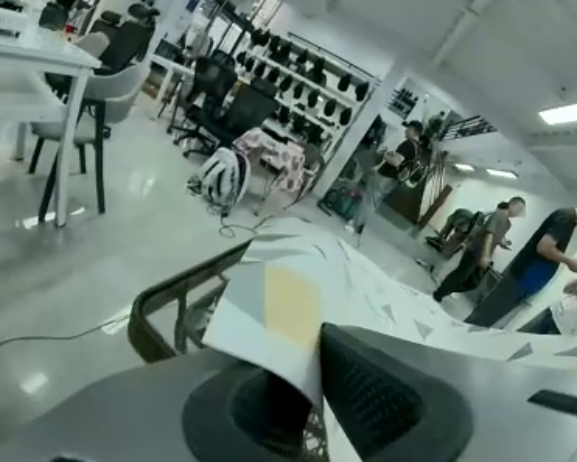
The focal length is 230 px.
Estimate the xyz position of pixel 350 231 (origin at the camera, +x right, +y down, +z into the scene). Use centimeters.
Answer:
(85.7, 0.7, 317.5)

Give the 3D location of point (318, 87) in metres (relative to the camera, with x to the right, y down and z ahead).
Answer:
(0.375, -1.992, 2.905)

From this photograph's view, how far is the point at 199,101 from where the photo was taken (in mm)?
2410

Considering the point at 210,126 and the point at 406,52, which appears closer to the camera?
the point at 210,126

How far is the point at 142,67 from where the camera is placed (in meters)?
1.007

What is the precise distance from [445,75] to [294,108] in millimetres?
2448

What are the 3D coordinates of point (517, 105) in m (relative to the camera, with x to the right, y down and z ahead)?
(3.193, -1.749, 2.124)

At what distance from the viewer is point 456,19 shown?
1.617 metres

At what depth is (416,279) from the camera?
2.944 meters

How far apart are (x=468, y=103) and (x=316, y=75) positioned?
2.444m

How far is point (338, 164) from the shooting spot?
144.35 inches

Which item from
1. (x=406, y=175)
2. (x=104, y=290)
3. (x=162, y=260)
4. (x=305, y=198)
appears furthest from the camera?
(x=305, y=198)

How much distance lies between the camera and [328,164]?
3.703 metres

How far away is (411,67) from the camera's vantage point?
284.0 cm

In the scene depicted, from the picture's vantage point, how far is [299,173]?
2.123 metres

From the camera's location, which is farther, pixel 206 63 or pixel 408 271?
pixel 408 271

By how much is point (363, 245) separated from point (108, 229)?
8.866 ft

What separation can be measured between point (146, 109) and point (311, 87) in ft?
7.937

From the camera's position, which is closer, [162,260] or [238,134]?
[162,260]

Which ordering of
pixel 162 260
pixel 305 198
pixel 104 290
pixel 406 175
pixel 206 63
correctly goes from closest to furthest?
pixel 104 290
pixel 162 260
pixel 206 63
pixel 406 175
pixel 305 198

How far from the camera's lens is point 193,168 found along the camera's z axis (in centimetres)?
229.2

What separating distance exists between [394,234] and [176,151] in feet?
11.451

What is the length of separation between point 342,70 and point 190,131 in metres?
2.200
